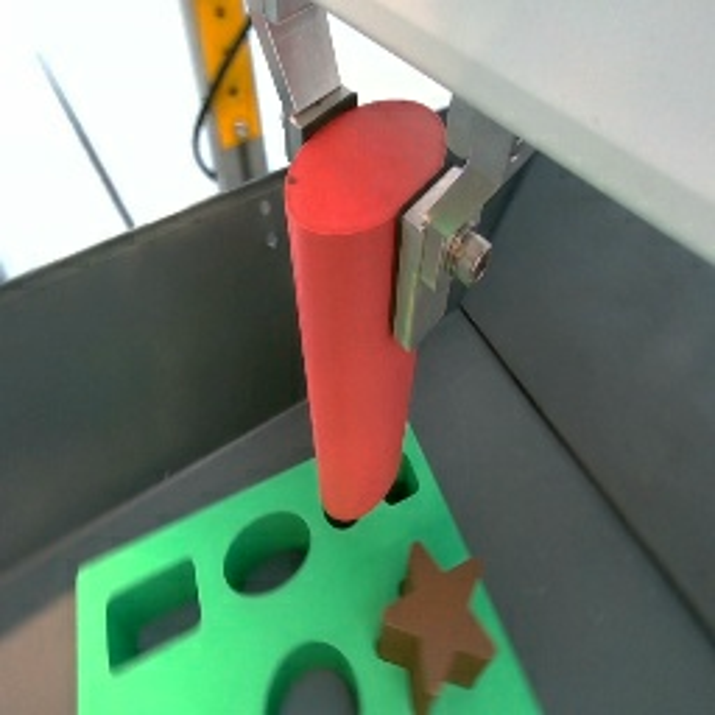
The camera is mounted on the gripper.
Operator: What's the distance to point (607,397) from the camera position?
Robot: About 346 millimeters from the camera.
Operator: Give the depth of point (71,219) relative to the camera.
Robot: Looks like 324 millimeters.
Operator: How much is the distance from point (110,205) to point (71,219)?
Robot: The distance is about 28 millimeters.
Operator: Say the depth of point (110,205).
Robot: Point (110,205) sits about 332 millimeters away.
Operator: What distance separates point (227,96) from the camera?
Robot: Depth: 314 millimeters.
